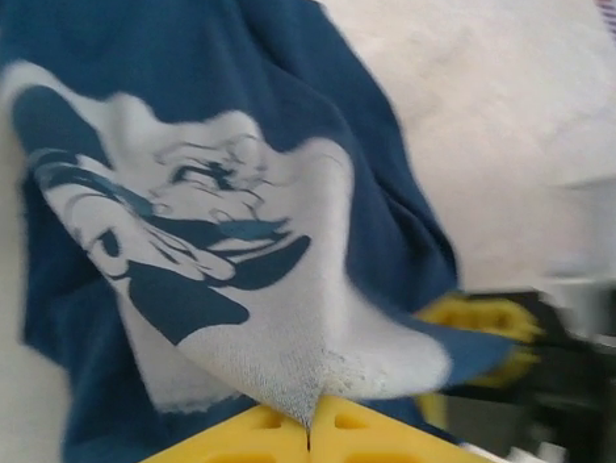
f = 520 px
> Has the point at (348, 455) got more than 50 mm of space between it and the camera? (yes/no)
Yes
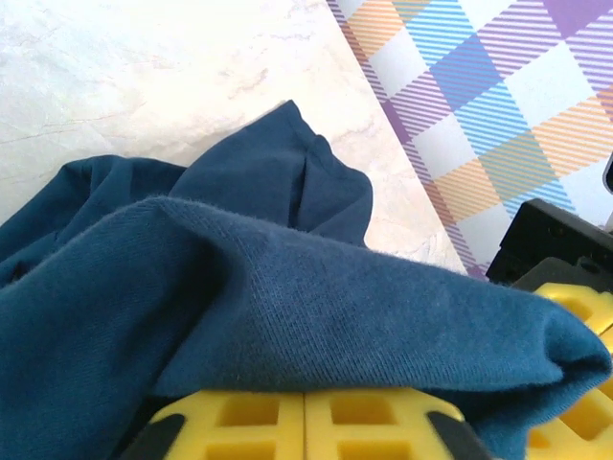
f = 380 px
> Has the point at (465, 265) got more than 1000 mm of space between it and the camera? (yes/no)
No
